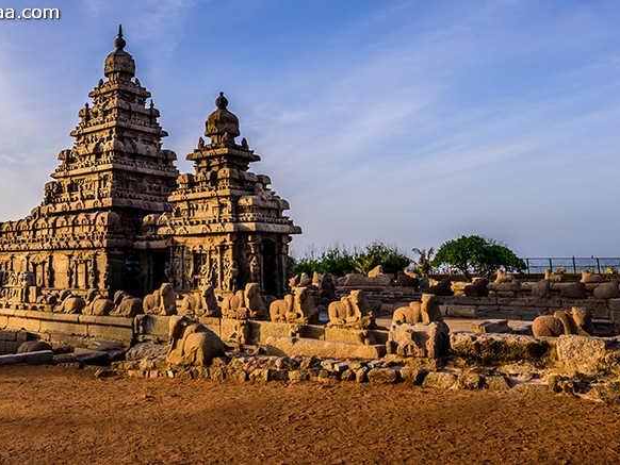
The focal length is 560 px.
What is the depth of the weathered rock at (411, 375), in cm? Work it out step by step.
Opposite edges: (399, 371), (428, 372)
Actual span ≈ 34.2 cm
Span in the image = √((428 - 399)² + (372 - 371)²) = 29 px
Distance = focal length × actual span / span in the image = 560 × 34.2 / 29 = 660.4 cm
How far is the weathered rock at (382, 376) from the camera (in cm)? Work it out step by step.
Opposite edges: (366, 376), (399, 375)
Actual span ≈ 38.5 cm
Span in the image = √((399 - 366)² + (376 - 375)²) = 33 px
Distance = focal length × actual span / span in the image = 560 × 38.5 / 33 = 653.3 cm
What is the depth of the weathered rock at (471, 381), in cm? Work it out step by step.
Opposite edges: (457, 379), (485, 380)
Actual span ≈ 30.9 cm
Span in the image = √((485 - 457)² + (380 - 379)²) = 28 px
Distance = focal length × actual span / span in the image = 560 × 30.9 / 28 = 618.0 cm
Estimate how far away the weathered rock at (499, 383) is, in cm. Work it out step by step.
Opposite edges: (485, 383), (509, 383)
Actual span ≈ 25.9 cm
Span in the image = 509 - 485 = 24 px
Distance = focal length × actual span / span in the image = 560 × 25.9 / 24 = 604.3 cm
